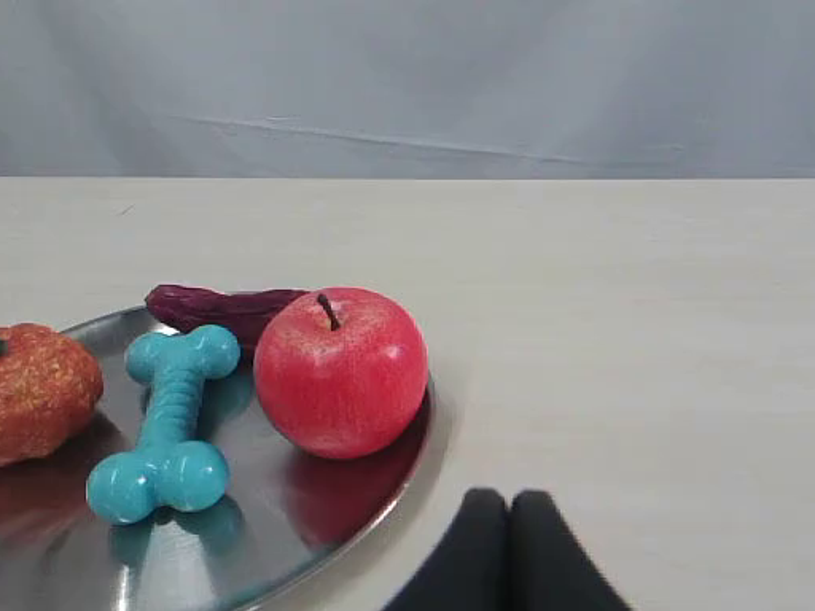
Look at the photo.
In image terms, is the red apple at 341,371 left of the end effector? Yes.
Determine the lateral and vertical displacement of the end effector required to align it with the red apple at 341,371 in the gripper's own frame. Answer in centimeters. Left 6.5 cm / down 5.7 cm.
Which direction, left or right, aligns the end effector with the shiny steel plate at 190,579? Left.
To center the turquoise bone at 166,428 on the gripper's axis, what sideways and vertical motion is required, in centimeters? Left 15.4 cm / down 9.3 cm.
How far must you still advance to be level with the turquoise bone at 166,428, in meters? ~0.242 m.
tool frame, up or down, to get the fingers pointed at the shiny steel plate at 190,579 Down.
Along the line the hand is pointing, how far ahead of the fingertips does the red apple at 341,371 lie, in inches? ~8.9 in.
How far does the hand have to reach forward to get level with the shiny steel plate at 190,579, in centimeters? ~17.8 cm.
